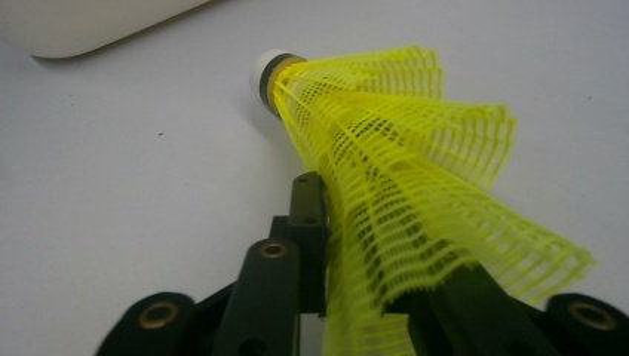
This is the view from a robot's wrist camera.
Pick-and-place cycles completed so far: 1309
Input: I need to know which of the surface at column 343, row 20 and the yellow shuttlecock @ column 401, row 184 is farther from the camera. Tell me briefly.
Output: The surface at column 343, row 20.
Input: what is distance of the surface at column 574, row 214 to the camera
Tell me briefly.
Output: Approximately 0.127 meters.
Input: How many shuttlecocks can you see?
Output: Just one.
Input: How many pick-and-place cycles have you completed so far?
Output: I've completed 1309 pick-and-place cycles so far.
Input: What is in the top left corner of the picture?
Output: It's part of a smooth, off-white object with a rounded corner, but too little of it shows to say what it is.
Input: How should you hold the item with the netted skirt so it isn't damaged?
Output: Grip it gently, because squeezing hard could bend or crease the thin mesh.
